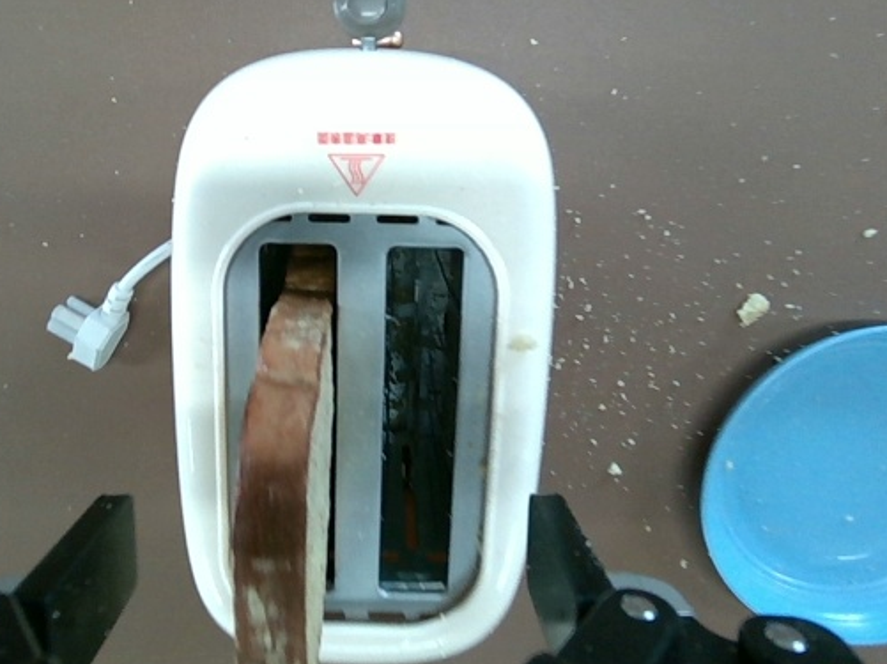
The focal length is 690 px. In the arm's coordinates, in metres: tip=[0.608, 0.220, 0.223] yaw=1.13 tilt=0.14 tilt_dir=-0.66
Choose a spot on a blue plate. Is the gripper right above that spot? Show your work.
Blue plate: at (820, 473)
Going straight down, the gripper lands at: (351, 389)
Error right in the picture ≈ 0.263 m
Error up in the picture ≈ -0.125 m
Picture right, in the arm's axes = (cos(yaw), sin(yaw)) = (cos(1.13), sin(1.13)) = (0.427, 0.904)
Picture up, in the arm's axes = (-sin(yaw), cos(yaw)) = (-0.904, 0.427)
Move = error right · picture right + error up · picture up = 0.263 · (0.427, 0.904) + (-0.125) · (-0.904, 0.427) = (0.225, 0.184) m
New position = tip + move = (0.608, 0.220) + (0.225, 0.184) = (0.833, 0.404) m
Length of the move = √(0.225² + 0.184²) = 0.291 m
Lined up (within 0.02 m)? 0.291 ≥ 0.02, so no
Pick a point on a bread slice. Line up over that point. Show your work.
Bread slice: at (282, 517)
Going straight down, the gripper lands at: (351, 389)
Error right in the picture ≈ -0.013 m
Error up in the picture ≈ -0.002 m
Picture right, in the arm's axes = (cos(yaw), sin(yaw)) = (cos(1.13), sin(1.13)) = (0.427, 0.904)
Picture up, in the arm's axes = (-sin(yaw), cos(yaw)) = (-0.904, 0.427)
Move = error right · picture right + error up · picture up = -0.013 · (0.427, 0.904) + (-0.002) · (-0.904, 0.427) = (-0.004, -0.013) m
New position = tip + move = (0.608, 0.220) + (-0.004, -0.013) = (0.604, 0.207) m
Length of the move = √((-0.004)² + (-0.013)²) = 0.014 m
Lined up already (within 0.02 m)? 0.014 < 0.02, so yes
